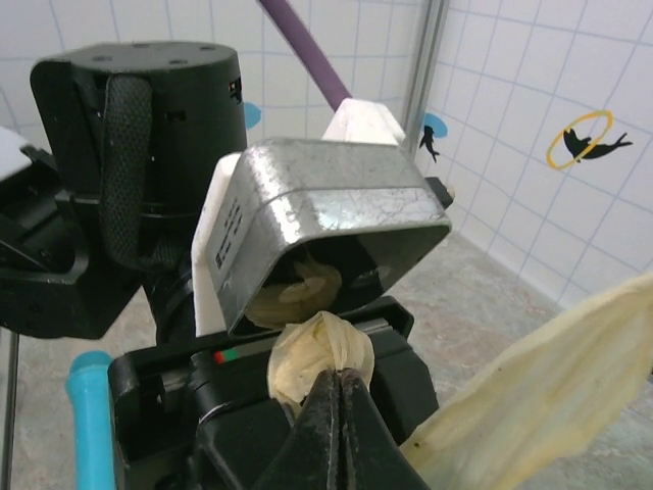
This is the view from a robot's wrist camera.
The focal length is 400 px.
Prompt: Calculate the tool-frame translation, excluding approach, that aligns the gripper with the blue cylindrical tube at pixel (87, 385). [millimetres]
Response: 248 millimeters left / 226 millimeters down.

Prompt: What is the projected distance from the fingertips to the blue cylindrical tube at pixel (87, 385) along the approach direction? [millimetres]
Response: Approximately 221 millimeters.

